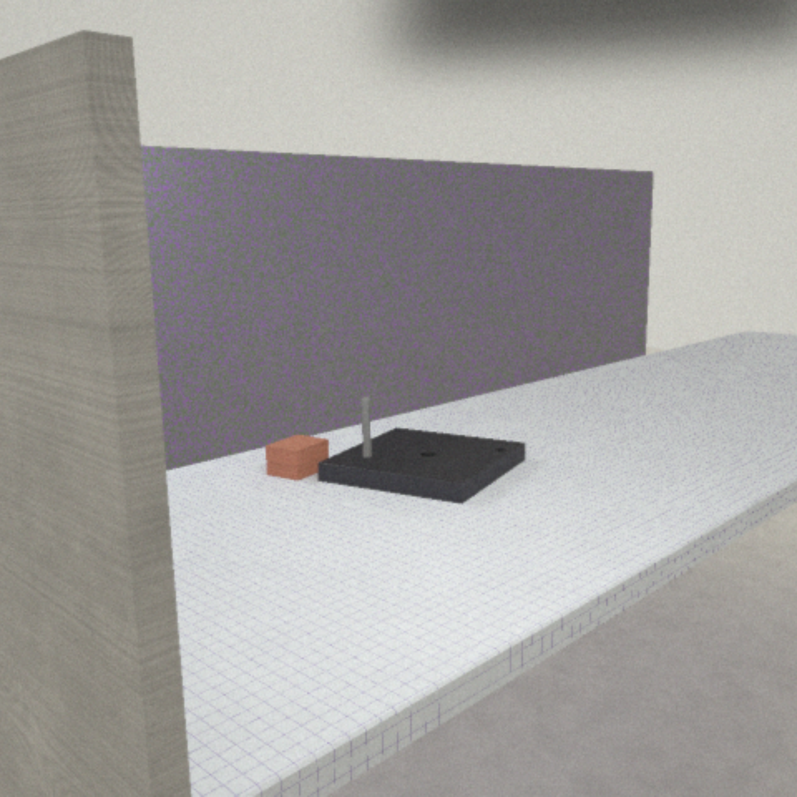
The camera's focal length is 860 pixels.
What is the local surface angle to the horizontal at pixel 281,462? 90 deg
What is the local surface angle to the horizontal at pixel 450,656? 0 deg
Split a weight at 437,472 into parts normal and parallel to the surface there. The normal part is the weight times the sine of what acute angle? 88 deg
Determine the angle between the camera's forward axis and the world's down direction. 78 deg
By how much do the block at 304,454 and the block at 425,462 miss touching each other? 1.8 centimeters
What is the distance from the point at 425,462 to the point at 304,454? 14.0 centimeters
